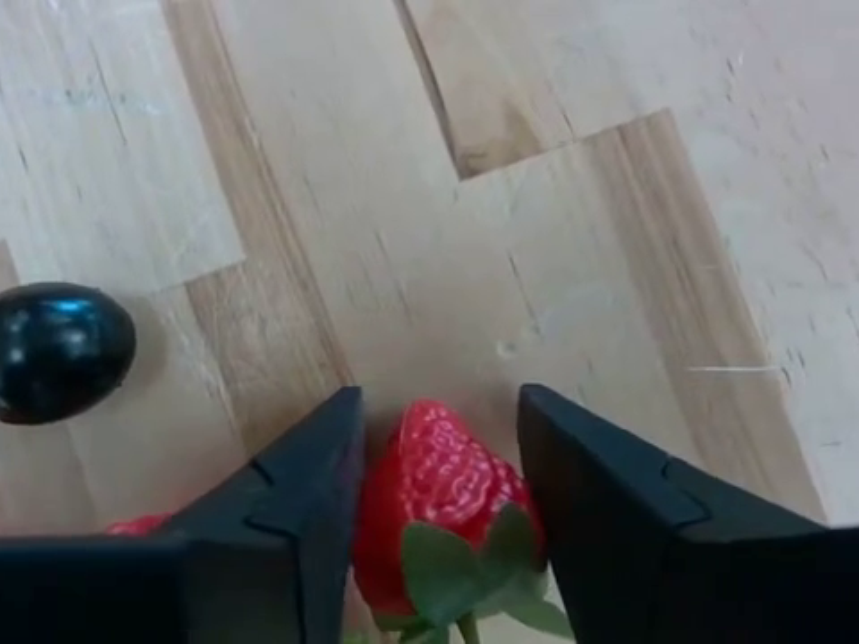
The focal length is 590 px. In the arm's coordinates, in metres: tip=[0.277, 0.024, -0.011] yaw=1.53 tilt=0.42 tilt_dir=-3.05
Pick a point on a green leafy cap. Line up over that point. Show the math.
Green leafy cap: at (442, 573)
Where the gripper would land: (454, 420)
Error right in the picture ≈ -0.002 m
Error up in the picture ≈ -0.021 m
Picture right, in the arm's axes = (cos(yaw), sin(yaw)) = (cos(1.53), sin(1.53)) = (0.041, 0.999)
Picture up, in the arm's axes = (-sin(yaw), cos(yaw)) = (-0.999, 0.041)
Move = error right × picture right + error up × picture up = -0.002 × (0.041, 0.999) + (-0.021) × (-0.999, 0.041) = (0.021, -0.003) m
Target = tip + move = (0.277, 0.024) + (0.021, -0.003) = (0.298, 0.021) m
Distance to move = √(0.021² + (-0.003)²) = 0.021 m
Lined up before the move (within 0.02 m)? 0.021 ≥ 0.02, so no
